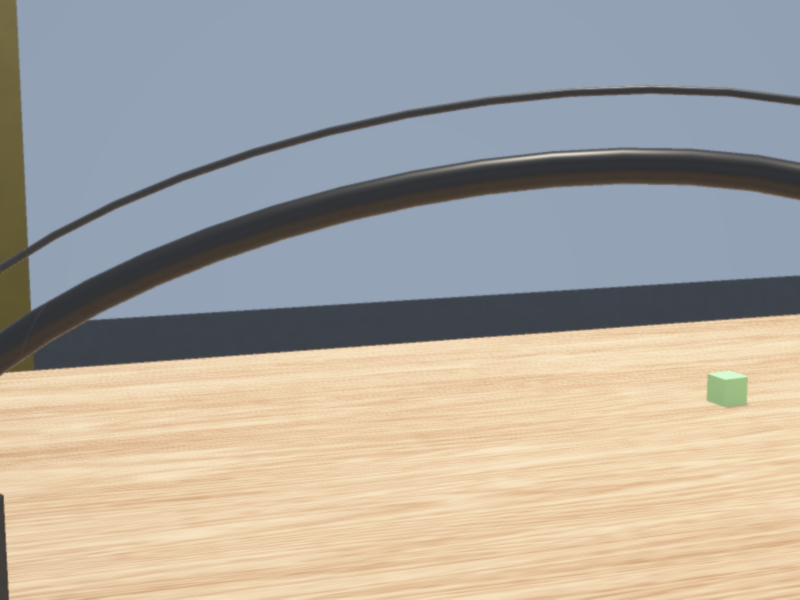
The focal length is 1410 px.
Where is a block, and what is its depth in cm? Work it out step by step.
Position in the image: (727, 388)
Endpoints: (707, 388), (746, 389)
Apparent size = √((746 - 707)² + (389 - 388)²) = 39 px
Actual size ≈ 2.4 cm
Distance from the camera = focal length · actual size / apparent size = 1410 · 2.4 / 39 = 86.8 cm
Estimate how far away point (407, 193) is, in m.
0.484
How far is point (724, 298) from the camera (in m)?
5.307
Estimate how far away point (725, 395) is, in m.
0.873
